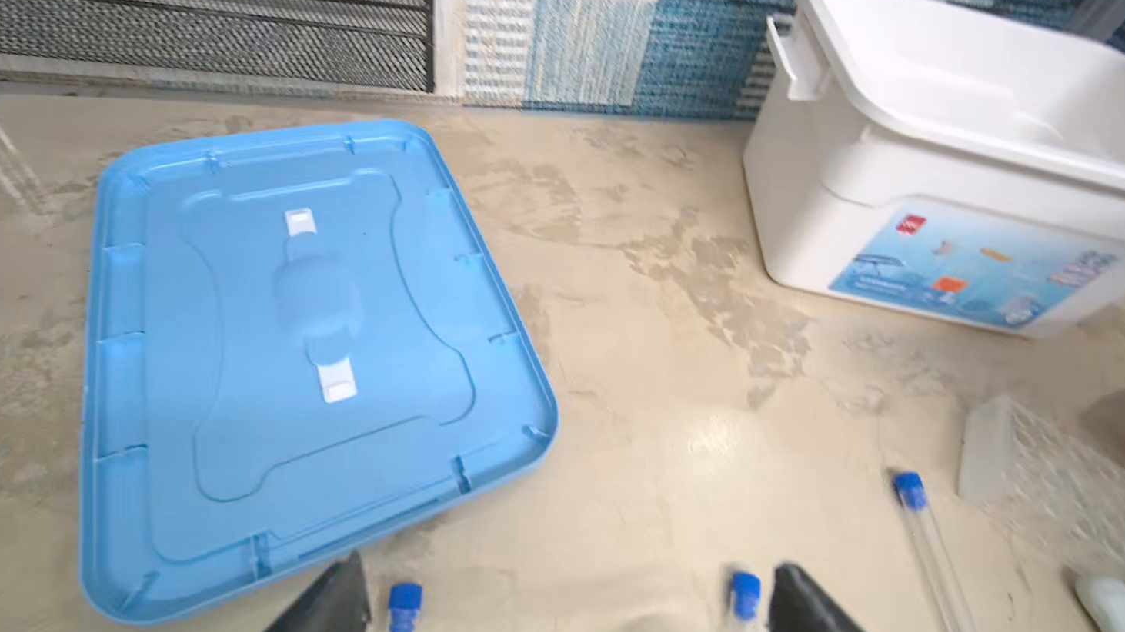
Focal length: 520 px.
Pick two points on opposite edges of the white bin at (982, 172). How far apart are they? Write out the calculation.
Real size ≈ 26.7 cm
Edges: (986, 327), (1064, 34)
Size in pixels = sqrt((1064 - 986)^2 + (327 - 34)^2) = 303 px
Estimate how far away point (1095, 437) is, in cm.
42.1
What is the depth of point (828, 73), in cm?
36.7
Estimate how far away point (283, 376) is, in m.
0.321
